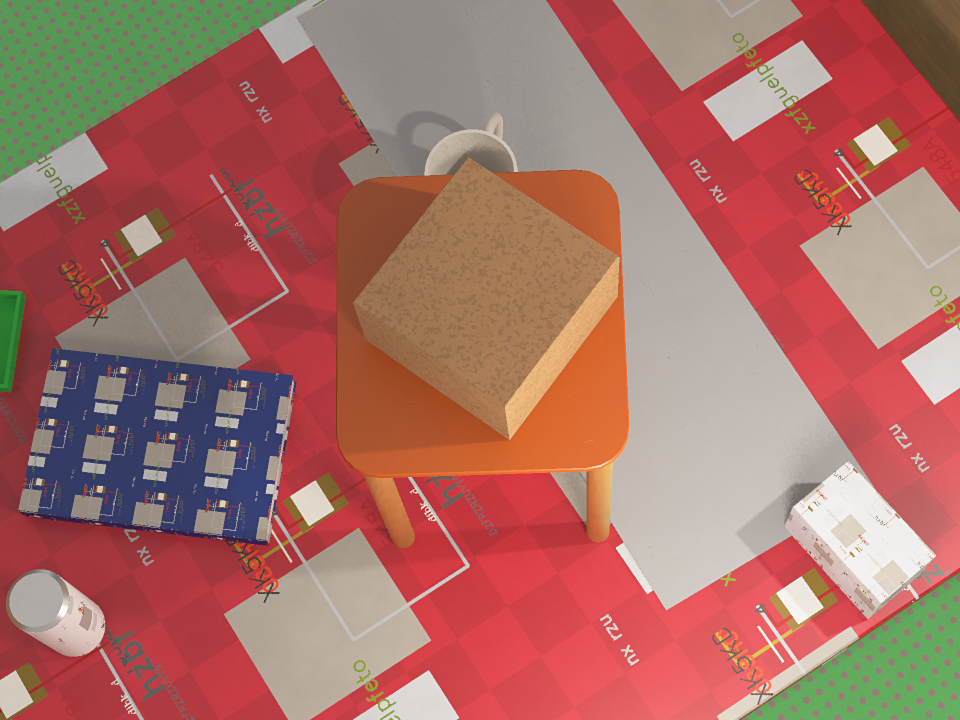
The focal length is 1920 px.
> please estimate depth for the box at (488, 297)
(in metres)
1.36
> distance camera the can at (55, 613)
(in metres)
1.58
> Please tell me the depth of the point at (631, 402) as seen from the camera. (in metres)
1.75
> Is it more than 0.93m from the camera to the book at (159, 446)? Return a boolean.
True
> What depth does the camera see the point at (945, 75) at in metres?
1.97
> What's nearer the camera in this picture, the point at (321, 478) or the point at (582, 466)?
point at (582, 466)
> Any idea how far the point at (631, 402) is from the can at (55, 613) in metres?
0.54
